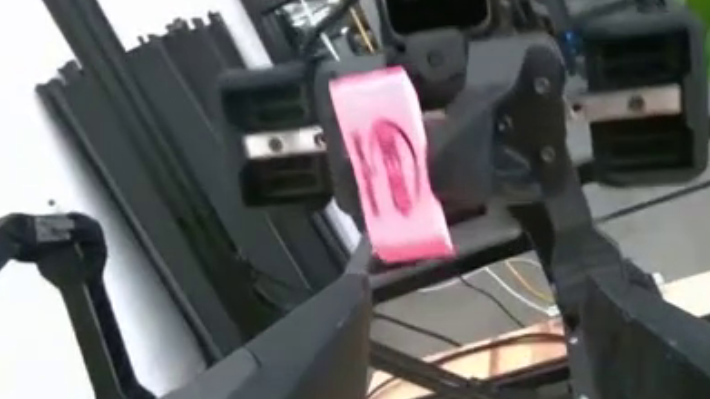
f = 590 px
| the spot at pixel (531,345) distance from viewpoint (metres) | 0.7 |
| spatial distance the spot at pixel (153,131) to the spot at pixel (204,44) (metres) | 3.0 |
| more distant of the spot at pixel (674,249) / the spot at pixel (129,272) | spot at pixel (129,272) |
| spatial distance the spot at pixel (674,249) to the spot at pixel (71,194) (metres) | 2.8 |
